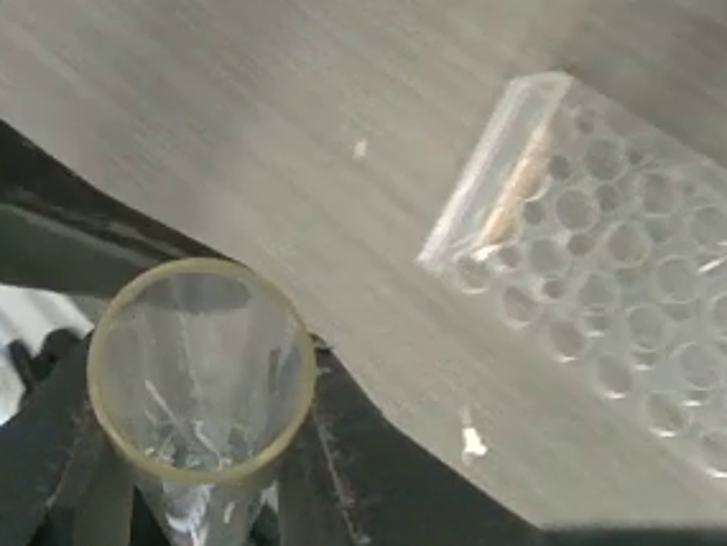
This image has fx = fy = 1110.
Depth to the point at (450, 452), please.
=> Depth: 44.5 cm.
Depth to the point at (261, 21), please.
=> Depth: 44.9 cm.
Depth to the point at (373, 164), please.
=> Depth: 43.5 cm.
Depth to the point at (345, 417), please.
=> Depth: 10.7 cm.
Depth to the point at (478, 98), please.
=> Depth: 40.5 cm.
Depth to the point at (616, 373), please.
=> Depth: 40.0 cm.
